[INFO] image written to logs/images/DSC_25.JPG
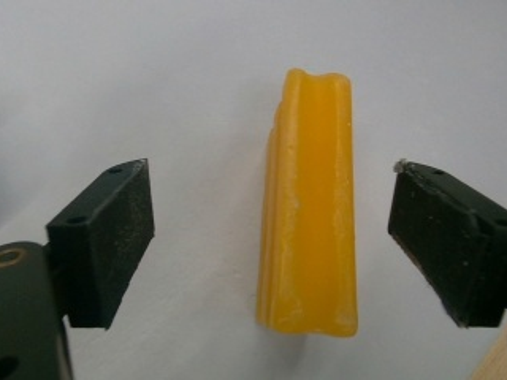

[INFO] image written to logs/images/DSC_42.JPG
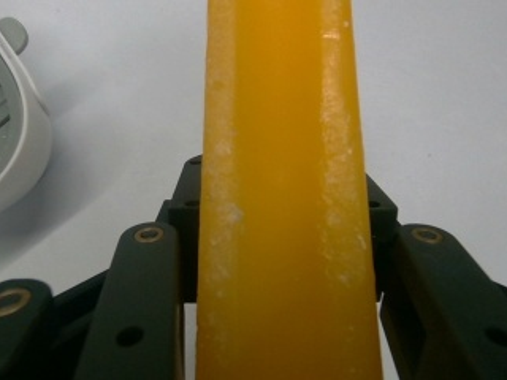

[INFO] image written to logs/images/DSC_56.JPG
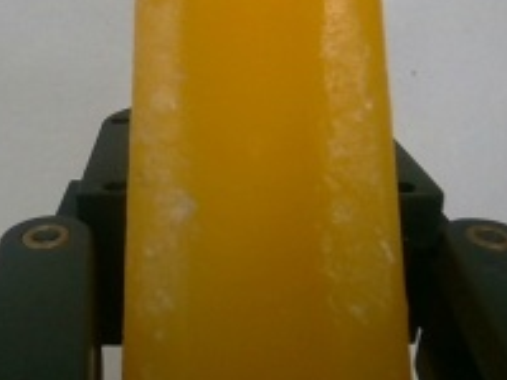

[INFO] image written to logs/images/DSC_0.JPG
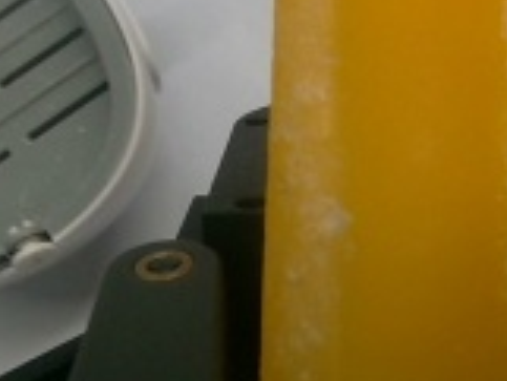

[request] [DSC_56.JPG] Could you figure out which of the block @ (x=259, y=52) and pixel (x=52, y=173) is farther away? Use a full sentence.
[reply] Given the block @ (x=259, y=52) and pixel (x=52, y=173), the farther one from the lens is pixel (x=52, y=173).
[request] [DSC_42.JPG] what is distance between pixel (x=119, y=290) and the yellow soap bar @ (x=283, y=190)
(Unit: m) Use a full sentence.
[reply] The segment joining pixel (x=119, y=290) and the yellow soap bar @ (x=283, y=190) has a length of 0.038 m.
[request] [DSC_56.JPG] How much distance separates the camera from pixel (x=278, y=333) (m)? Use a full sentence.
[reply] The distance between the lens and pixel (x=278, y=333) is 0.070 m.
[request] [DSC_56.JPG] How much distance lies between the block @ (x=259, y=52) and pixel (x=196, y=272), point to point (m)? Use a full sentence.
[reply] The actual distance between the block @ (x=259, y=52) and pixel (x=196, y=272) is close to 0.032 m.
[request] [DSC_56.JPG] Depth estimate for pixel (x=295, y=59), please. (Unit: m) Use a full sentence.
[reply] From the lens, pixel (x=295, y=59) is about 0.078 m away.
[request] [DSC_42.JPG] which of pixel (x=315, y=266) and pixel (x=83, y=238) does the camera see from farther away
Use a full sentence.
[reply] Comparing pixel (x=315, y=266) with pixel (x=83, y=238), the object at greater depth is pixel (x=83, y=238).
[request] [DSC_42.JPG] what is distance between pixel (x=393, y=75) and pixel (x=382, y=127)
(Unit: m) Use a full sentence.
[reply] The real-world distance between pixel (x=393, y=75) and pixel (x=382, y=127) is approximately 0.039 m.
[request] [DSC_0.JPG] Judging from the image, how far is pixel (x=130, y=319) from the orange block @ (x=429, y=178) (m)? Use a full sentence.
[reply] The distance of pixel (x=130, y=319) from the orange block @ (x=429, y=178) is about 0.034 m.
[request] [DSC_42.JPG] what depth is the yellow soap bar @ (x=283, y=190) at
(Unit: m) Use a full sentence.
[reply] The yellow soap bar @ (x=283, y=190) sits 0.075 m from the camera.
